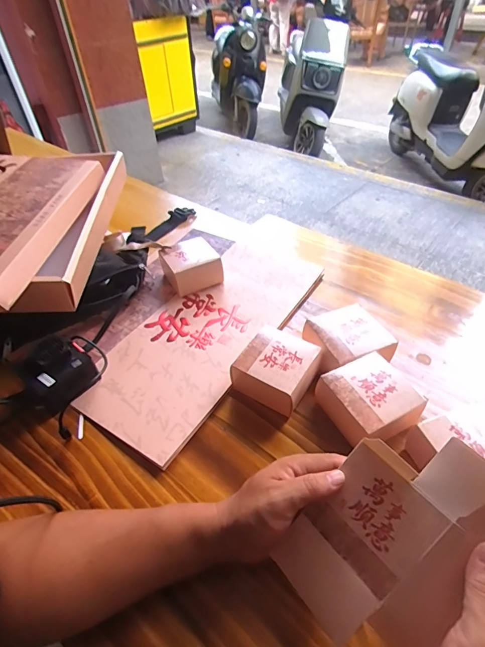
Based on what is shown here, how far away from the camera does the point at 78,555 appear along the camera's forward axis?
30.4cm

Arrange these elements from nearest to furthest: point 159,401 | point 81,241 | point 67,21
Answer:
point 159,401 → point 81,241 → point 67,21

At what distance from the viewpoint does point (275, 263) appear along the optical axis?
2.244 feet

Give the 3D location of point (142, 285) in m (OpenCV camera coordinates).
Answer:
(-0.179, -0.069, 0.672)

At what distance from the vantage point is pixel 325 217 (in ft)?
8.059

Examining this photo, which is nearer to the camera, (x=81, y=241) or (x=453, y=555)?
(x=453, y=555)

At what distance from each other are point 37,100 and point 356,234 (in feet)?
6.728

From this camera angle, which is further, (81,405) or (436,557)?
(81,405)

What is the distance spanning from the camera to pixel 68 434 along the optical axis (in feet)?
1.496

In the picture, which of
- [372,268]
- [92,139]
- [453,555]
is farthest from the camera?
[92,139]

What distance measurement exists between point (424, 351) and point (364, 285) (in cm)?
16.2

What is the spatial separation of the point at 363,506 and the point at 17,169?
30.66 inches

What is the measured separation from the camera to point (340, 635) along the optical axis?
0.287 m

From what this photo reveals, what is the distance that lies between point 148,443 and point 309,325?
0.842 ft

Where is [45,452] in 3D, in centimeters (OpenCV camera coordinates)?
(-23.9, 15.7, 45.5)

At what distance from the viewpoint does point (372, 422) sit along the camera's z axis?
39.9 centimetres

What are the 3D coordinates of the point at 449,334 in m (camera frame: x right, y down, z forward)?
(0.310, 0.017, 0.561)

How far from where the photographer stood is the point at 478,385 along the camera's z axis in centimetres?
49.2

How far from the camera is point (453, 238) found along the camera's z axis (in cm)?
218.4

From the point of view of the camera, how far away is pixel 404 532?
0.290 meters

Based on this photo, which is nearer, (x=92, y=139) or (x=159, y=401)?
(x=159, y=401)

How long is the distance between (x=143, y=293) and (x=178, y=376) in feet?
0.701

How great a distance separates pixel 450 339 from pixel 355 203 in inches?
87.96
